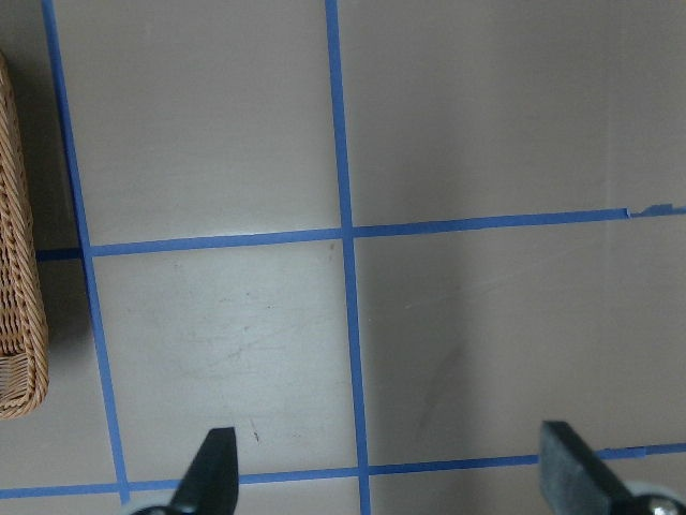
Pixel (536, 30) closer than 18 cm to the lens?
nope

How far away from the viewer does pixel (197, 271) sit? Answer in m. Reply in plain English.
Pixel (197, 271) is at a depth of 0.454 m.

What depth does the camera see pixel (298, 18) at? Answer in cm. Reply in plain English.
Pixel (298, 18) has a depth from the camera of 41.7 cm.

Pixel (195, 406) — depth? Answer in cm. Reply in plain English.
The estimated depth of pixel (195, 406) from the camera is 47.6 cm.

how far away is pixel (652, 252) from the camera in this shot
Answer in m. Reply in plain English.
The estimated depth of pixel (652, 252) from the camera is 0.455 m.

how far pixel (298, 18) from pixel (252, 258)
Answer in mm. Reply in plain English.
Straight-line distance, pixel (298, 18) to pixel (252, 258): 209 mm.

